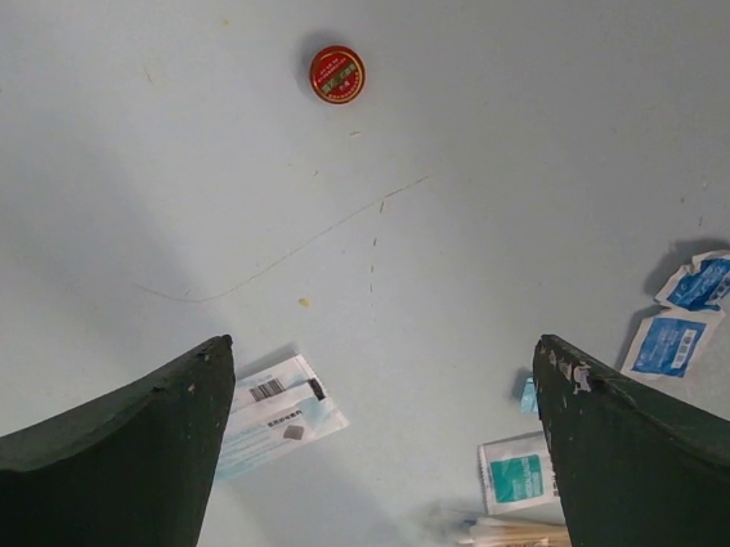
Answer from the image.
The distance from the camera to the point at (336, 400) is 334mm.
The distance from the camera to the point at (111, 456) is 84mm.
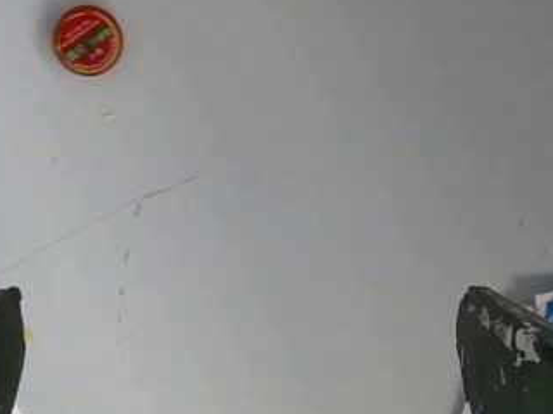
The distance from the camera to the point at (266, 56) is 290mm.
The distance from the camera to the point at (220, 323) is 312mm.
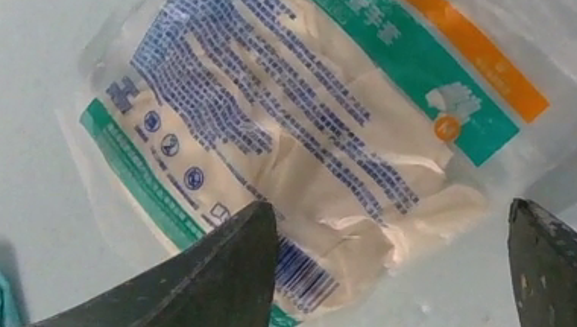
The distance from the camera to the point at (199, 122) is 163mm.
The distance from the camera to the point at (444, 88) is 139mm.
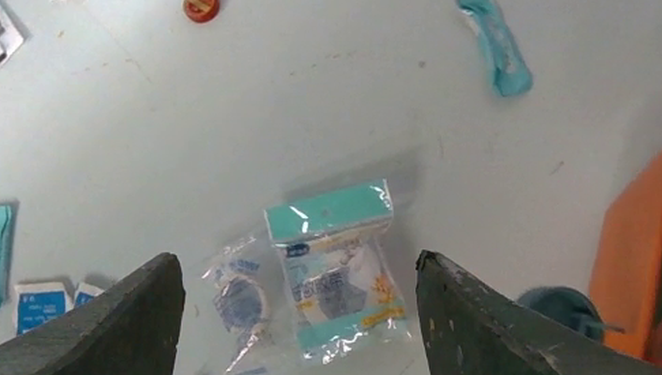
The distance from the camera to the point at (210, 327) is 363mm.
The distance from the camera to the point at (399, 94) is 378mm.
